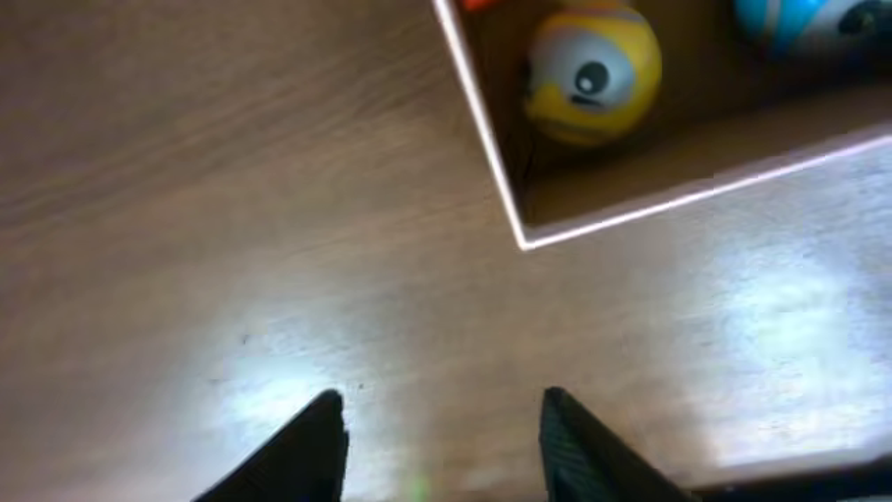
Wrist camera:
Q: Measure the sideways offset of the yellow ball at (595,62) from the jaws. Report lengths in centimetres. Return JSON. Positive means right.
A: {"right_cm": 5.6}
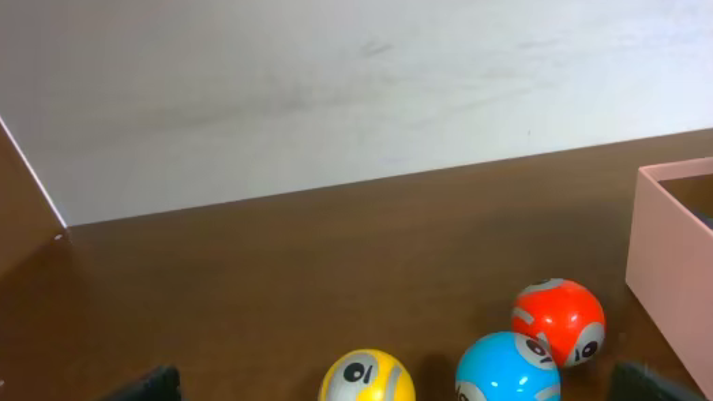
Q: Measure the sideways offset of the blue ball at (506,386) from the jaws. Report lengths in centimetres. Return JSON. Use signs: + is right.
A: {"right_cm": 5.6}
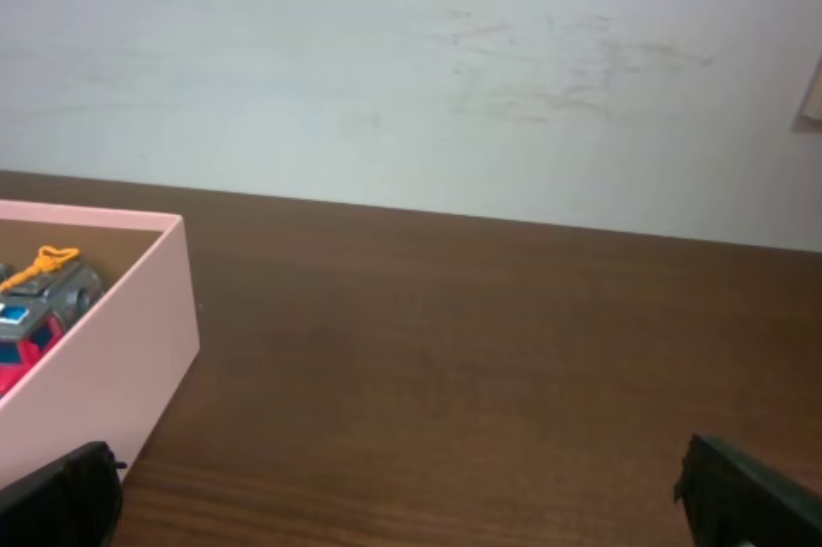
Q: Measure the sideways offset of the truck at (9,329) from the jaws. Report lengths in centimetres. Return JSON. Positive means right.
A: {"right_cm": -19.7}
